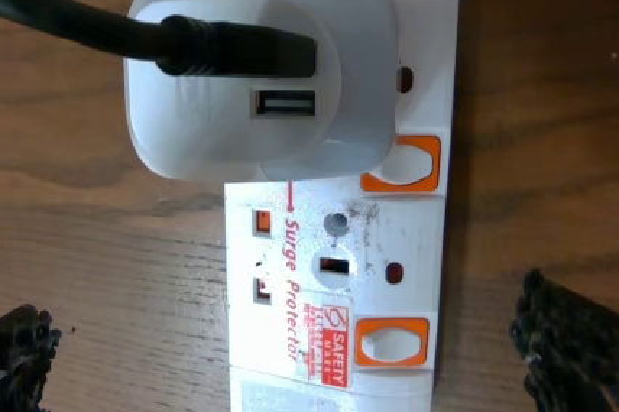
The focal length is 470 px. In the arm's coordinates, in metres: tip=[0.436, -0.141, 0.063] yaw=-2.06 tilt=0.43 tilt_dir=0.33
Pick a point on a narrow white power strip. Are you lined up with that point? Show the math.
Narrow white power strip: pixel (333, 240)
Where the gripper would land: (314, 256)
Offset right in the image ~ 0.005 m
Offset up in the image ~ 0.005 m
Image right, in the arm's axes = (cos(yaw), sin(yaw)) = (cos(-2.06), sin(-2.06)) = (-0.470, -0.883)
Image up, in the arm's axes = (-sin(yaw), cos(yaw)) = (0.883, -0.470)
Move = offset right * image right + offset up * image up = 0.005 * (-0.470, -0.883) + 0.005 * (0.883, -0.470) = (0.002, -0.007) m
Target = tip + move = (0.436, -0.141) + (0.002, -0.007) = (0.438, -0.148) m
Length of the move = sqrt(0.002**2 + (-0.007)**2) = 0.007 m
Lined up (within 0.02 m)? 0.007 < 0.02, so yes
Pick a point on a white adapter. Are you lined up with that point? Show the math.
White adapter: pixel (243, 127)
Where the gripper would land: (314, 256)
Offset right in the image ~ -0.009 m
Offset up in the image ~ 0.040 m
Image right, in the arm's axes = (cos(yaw), sin(yaw)) = (cos(-2.06), sin(-2.06)) = (-0.470, -0.883)
Image up, in the arm's axes = (-sin(yaw), cos(yaw)) = (0.883, -0.470)
Move = offset right * image right + offset up * image up = -0.009 * (-0.470, -0.883) + 0.040 * (0.883, -0.470) = (0.040, -0.011) m
Target = tip + move = (0.436, -0.141) + (0.040, -0.011) = (0.476, -0.152) m
Length of the move = sqrt(0.040**2 + (-0.011)**2) = 0.041 m
Lined up (within 0.02 m)? 0.041 >= 0.02, so no
